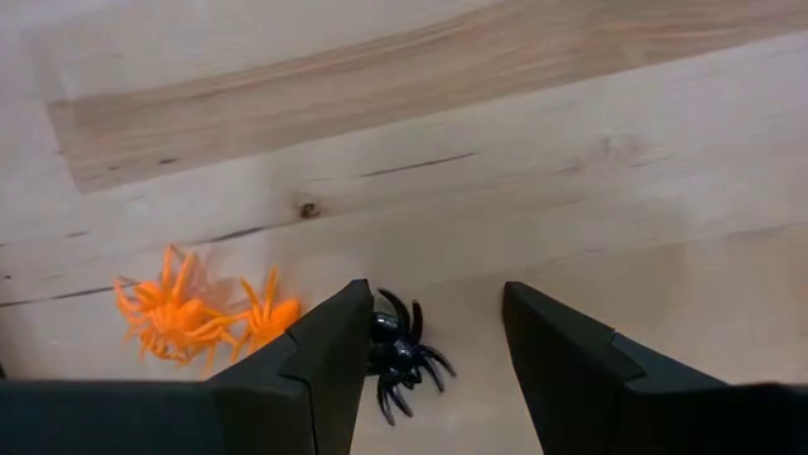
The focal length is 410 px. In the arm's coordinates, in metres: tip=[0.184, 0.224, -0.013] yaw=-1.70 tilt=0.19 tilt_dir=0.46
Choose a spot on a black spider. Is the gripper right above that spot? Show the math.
Black spider: at (402, 355)
Spot straight below the gripper: (444, 302)
Error right in the picture ≈ -0.011 m
Error up in the picture ≈ -0.014 m
Picture right, in the arm's axes = (cos(yaw), sin(yaw)) = (cos(-1.70), sin(-1.70)) = (-0.129, -0.992)
Picture up, in the arm's axes = (-sin(yaw), cos(yaw)) = (0.992, -0.129)
Move = error right · picture right + error up · picture up = -0.011 · (-0.129, -0.992) + (-0.014) · (0.992, -0.129) = (-0.012, 0.013) m
Goal = tip + move = (0.184, 0.224) + (-0.012, 0.013) = (0.172, 0.237) m
Length of the move = √((-0.012)² + 0.013²) = 0.018 m
Lined up (within 0.02 m)? 0.018 < 0.02, so yes
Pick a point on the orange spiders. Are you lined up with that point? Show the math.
Orange spiders: at (190, 312)
Spot straight below the gripper: (444, 302)
Error right in the picture ≈ -0.066 m
Error up in the picture ≈ -0.001 m
Picture right, in the arm's axes = (cos(yaw), sin(yaw)) = (cos(-1.70), sin(-1.70)) = (-0.129, -0.992)
Picture up, in the arm's axes = (-sin(yaw), cos(yaw)) = (0.992, -0.129)
Move = error right · picture right + error up · picture up = -0.066 · (-0.129, -0.992) + (-0.001) · (0.992, -0.129) = (0.008, 0.066) m
Goal = tip + move = (0.184, 0.224) + (0.008, 0.066) = (0.192, 0.290) m
Length of the move = √(0.008² + 0.066²) = 0.066 m
Lined up (within 0.02 m)? 0.066 ≥ 0.02, so no
